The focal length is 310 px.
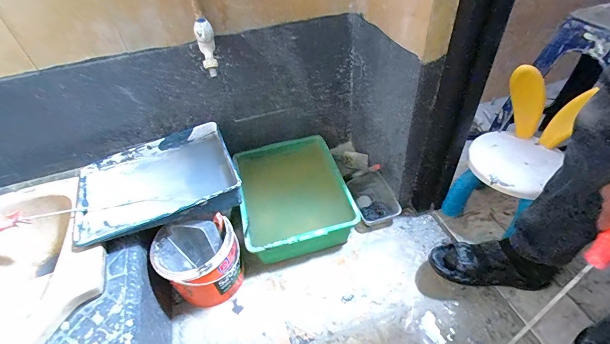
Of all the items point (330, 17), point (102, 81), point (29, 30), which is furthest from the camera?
point (330, 17)

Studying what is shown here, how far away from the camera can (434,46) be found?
62.1cm

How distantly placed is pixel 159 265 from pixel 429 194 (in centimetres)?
73.2

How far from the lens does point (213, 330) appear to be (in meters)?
0.783

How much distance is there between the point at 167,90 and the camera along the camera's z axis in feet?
2.860

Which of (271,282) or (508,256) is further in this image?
(271,282)

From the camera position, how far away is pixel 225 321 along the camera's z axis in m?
0.795

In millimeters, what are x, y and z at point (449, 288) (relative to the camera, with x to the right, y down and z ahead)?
(372, 299, 804)

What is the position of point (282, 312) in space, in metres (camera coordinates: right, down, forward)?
(-0.057, 0.356, 0.802)

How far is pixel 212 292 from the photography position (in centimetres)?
80.1

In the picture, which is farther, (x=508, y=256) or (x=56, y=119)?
(x=56, y=119)

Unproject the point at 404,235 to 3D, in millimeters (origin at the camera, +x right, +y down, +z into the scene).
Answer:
(295, 187, 928)

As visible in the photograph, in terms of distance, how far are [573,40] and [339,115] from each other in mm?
659

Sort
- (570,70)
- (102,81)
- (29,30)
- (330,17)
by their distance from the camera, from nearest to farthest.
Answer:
(29,30), (102,81), (330,17), (570,70)

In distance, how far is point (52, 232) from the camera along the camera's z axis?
0.860 meters

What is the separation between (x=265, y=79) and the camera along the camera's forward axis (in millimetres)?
946

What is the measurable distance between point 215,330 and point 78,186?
1.612ft

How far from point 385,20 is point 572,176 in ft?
1.649

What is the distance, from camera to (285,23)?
0.877 meters

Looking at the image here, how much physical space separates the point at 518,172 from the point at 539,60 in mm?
311

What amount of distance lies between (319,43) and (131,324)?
2.750 ft

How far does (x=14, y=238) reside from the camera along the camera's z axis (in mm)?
806

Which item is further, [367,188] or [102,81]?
[367,188]
